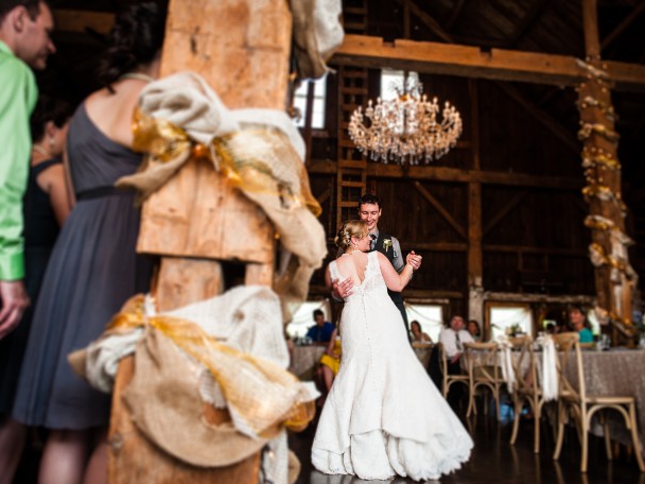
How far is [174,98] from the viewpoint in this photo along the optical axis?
0.98 meters

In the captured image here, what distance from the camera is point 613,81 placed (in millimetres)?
6411

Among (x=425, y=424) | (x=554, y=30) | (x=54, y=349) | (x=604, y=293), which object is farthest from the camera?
(x=554, y=30)

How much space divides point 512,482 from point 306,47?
289cm

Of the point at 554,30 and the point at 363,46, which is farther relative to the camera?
the point at 554,30

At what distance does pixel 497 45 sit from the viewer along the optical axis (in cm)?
1176

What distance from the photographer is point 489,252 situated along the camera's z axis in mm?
12011

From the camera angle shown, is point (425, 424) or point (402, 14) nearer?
point (425, 424)

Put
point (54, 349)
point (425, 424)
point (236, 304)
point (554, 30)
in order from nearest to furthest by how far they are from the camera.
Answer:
point (236, 304) → point (54, 349) → point (425, 424) → point (554, 30)

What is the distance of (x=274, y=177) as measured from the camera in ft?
3.36

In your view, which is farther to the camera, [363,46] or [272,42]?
[363,46]

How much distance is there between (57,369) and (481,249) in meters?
11.5

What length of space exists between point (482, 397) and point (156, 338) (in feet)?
25.9

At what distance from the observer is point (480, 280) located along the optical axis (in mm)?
11562

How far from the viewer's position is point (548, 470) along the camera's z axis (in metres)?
3.40

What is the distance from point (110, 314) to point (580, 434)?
12.0 feet

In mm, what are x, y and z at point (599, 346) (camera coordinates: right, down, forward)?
(2519, 948, 4463)

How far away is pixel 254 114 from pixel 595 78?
663cm

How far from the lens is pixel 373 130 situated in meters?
9.02

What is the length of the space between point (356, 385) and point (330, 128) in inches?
385

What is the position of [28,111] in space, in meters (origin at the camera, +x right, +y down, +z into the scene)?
(-0.76, -0.34, 1.32)

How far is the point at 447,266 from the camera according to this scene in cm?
1186

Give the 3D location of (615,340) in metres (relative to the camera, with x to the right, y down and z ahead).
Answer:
(3.23, 1.08, 5.41)
